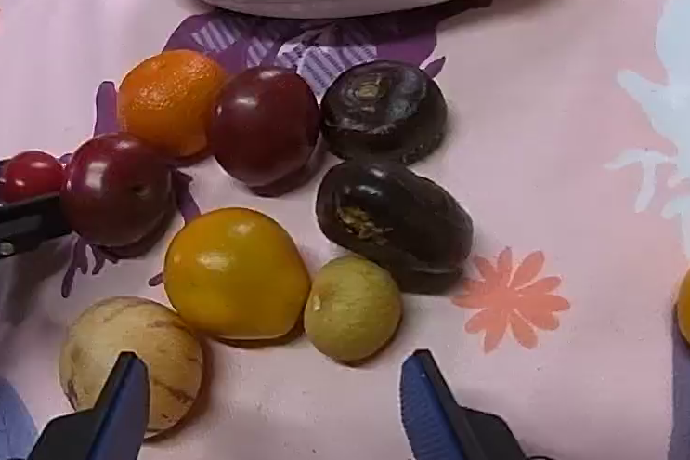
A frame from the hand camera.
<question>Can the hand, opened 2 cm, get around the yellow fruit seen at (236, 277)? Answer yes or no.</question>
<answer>No.</answer>
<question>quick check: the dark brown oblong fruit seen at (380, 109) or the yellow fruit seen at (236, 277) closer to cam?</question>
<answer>The yellow fruit.</answer>
